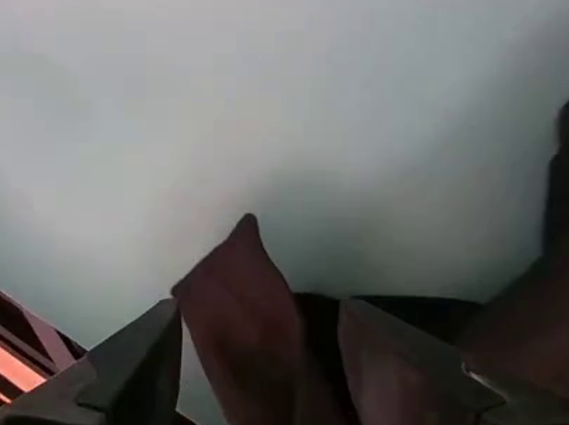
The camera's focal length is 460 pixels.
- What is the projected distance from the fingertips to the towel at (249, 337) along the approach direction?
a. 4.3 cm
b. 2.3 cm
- a
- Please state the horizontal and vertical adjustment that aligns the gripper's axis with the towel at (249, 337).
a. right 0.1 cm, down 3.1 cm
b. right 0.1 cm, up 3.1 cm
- a
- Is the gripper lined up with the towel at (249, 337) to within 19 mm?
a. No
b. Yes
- a
